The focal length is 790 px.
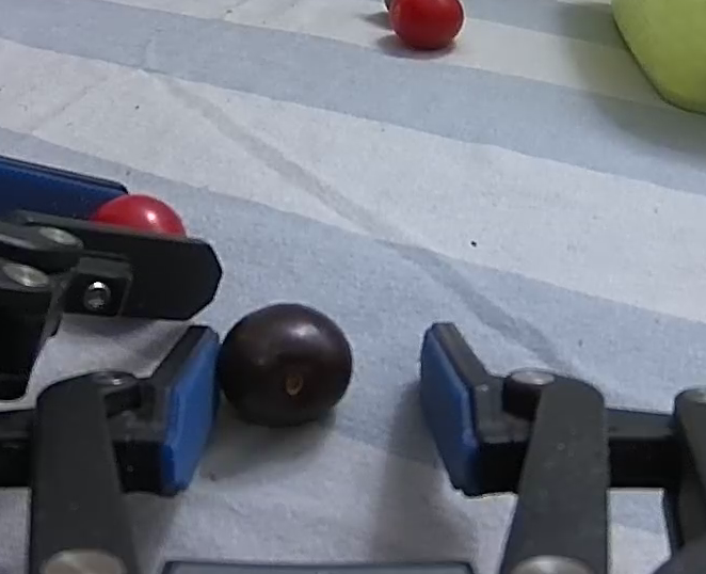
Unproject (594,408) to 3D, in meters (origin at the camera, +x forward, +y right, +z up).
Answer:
(0.094, 0.029, -0.015)

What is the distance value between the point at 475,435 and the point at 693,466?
31 millimetres

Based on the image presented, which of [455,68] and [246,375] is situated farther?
[455,68]

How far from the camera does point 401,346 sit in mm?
177

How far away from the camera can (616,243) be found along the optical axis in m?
0.21

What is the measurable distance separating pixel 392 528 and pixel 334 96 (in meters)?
0.17

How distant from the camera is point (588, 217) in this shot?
0.22m

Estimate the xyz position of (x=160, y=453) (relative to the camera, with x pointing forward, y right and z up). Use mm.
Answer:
(97, -24, -21)

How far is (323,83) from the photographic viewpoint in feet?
0.93

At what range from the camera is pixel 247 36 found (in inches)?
12.52

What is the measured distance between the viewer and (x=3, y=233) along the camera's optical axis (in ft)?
0.39

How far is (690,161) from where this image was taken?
0.798ft

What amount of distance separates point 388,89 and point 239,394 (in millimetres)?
166

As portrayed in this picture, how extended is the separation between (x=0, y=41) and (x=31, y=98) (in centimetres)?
6.9

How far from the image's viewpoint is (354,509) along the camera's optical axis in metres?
0.14

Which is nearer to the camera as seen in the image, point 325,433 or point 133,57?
point 325,433

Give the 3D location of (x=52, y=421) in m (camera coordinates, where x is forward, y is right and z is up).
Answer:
(0.085, -0.033, -0.016)

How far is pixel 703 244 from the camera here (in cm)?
20.6

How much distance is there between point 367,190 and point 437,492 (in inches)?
4.12

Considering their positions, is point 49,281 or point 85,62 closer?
point 49,281

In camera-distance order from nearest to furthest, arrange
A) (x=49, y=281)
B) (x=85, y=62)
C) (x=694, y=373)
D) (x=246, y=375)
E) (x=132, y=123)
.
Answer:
1. (x=49, y=281)
2. (x=246, y=375)
3. (x=694, y=373)
4. (x=132, y=123)
5. (x=85, y=62)

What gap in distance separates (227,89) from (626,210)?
146 millimetres

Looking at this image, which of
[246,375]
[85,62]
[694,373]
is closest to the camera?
[246,375]
